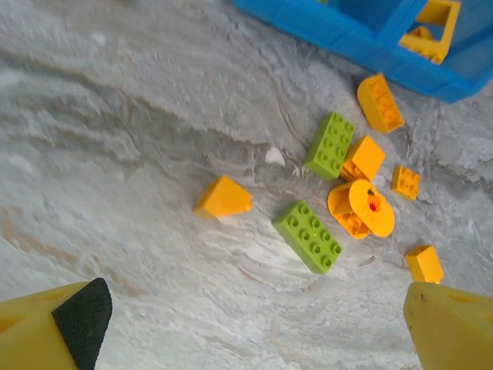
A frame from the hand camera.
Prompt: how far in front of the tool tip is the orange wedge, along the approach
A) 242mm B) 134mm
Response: B

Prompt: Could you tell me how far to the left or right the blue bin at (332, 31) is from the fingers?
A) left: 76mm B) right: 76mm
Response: B

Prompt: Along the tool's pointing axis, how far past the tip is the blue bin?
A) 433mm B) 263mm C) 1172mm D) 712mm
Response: B

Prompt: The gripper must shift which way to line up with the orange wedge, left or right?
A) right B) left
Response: B

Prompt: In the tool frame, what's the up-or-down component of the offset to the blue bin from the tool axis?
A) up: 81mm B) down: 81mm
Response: A

